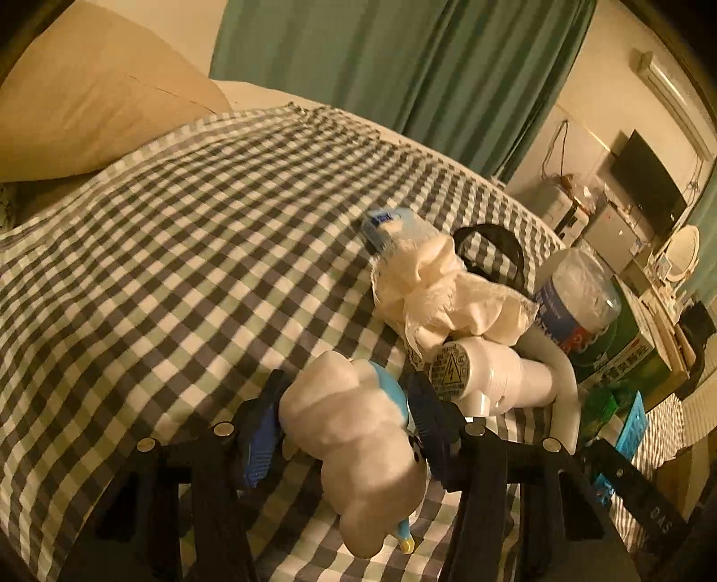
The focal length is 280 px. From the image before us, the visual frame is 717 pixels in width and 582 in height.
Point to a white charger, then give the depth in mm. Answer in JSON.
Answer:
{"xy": [498, 375], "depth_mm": 118}

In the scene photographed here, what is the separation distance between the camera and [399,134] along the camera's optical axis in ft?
1.303

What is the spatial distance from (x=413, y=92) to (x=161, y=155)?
1.938m

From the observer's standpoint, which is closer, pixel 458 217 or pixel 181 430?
pixel 181 430

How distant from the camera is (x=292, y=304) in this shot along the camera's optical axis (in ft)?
0.489

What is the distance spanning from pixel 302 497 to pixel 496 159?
6.817 ft

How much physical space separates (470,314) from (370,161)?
23.8cm

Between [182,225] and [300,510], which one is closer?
[300,510]

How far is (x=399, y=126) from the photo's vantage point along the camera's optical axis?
1.652 meters

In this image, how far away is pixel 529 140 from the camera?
127.8cm

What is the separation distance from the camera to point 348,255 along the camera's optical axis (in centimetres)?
18.4

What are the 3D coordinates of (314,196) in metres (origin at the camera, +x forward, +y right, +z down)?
(0.215, -0.027, -0.091)

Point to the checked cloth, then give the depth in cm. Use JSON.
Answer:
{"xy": [179, 250], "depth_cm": 14.8}

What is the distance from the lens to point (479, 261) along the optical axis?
24.5 cm

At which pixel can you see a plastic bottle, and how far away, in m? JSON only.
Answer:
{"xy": [577, 296], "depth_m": 0.140}

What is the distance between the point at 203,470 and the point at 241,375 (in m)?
0.065

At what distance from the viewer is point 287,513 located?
0.278 ft

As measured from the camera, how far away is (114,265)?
0.126 m

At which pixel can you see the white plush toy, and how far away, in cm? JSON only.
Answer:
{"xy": [353, 452], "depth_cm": 7.3}

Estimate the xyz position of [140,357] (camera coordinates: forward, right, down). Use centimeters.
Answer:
(10.3, -9.8, 2.4)

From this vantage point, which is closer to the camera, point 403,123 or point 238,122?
point 238,122
